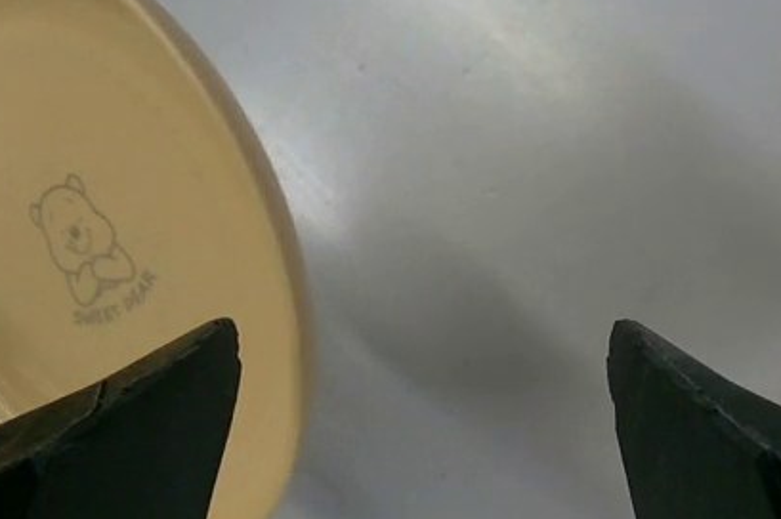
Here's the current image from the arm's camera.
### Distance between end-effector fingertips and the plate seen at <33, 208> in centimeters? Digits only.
14.8

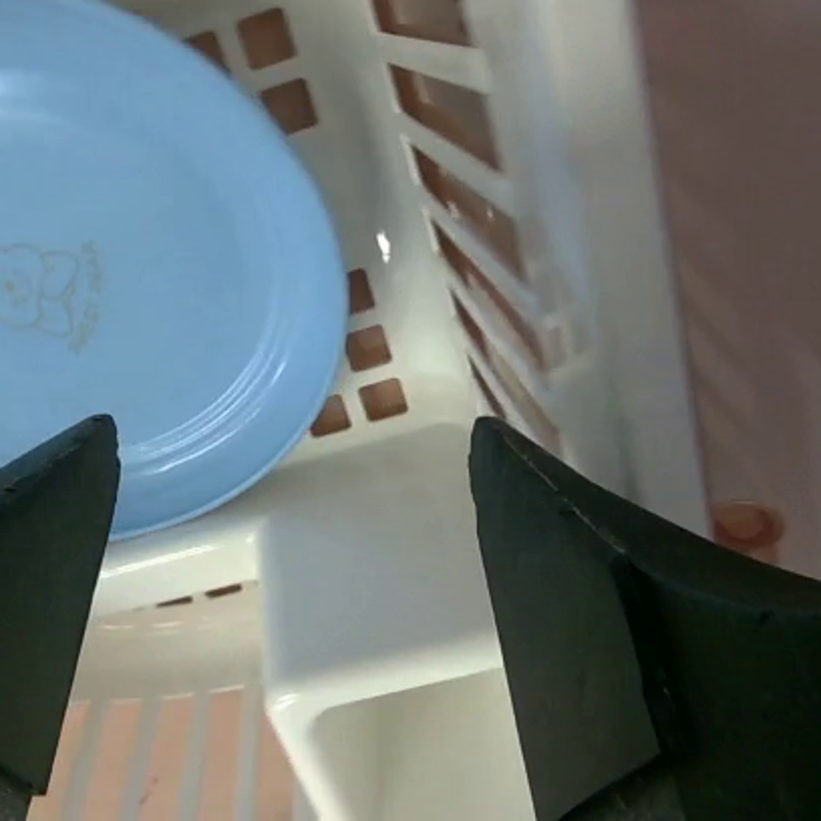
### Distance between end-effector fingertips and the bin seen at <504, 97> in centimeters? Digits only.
7.0

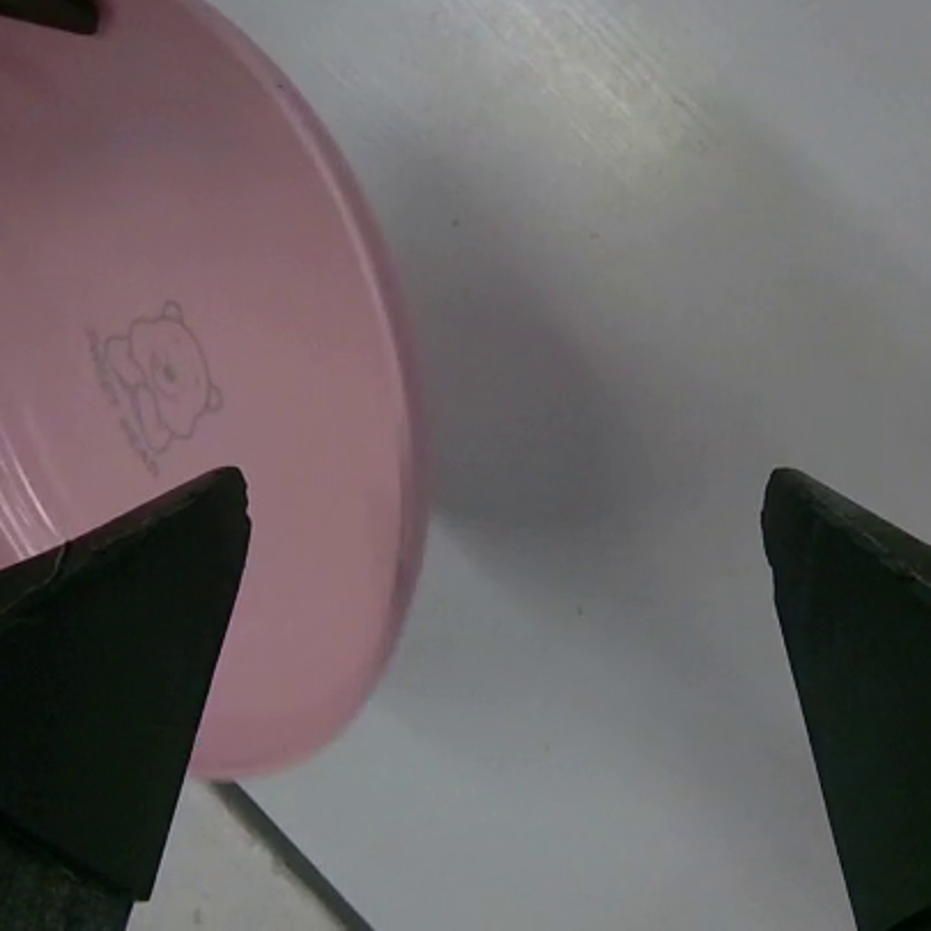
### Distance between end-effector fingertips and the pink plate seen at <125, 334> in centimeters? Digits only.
13.8

